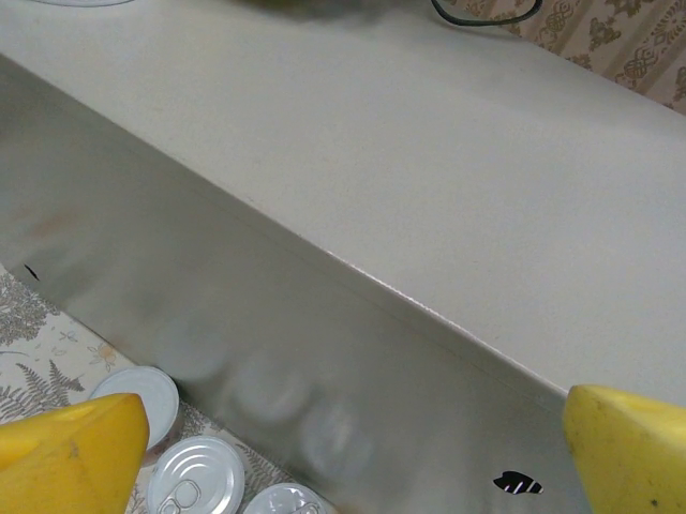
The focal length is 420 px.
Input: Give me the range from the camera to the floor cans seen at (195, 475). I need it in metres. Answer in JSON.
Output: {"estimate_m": 0.332}
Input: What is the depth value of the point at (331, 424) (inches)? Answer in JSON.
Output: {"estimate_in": 9.0}
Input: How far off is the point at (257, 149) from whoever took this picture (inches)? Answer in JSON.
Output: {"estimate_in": 5.8}
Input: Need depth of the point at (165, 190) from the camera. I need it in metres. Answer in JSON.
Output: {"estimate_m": 0.153}
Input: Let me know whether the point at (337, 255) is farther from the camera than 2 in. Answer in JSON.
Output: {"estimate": true}
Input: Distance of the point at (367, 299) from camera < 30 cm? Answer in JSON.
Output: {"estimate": true}
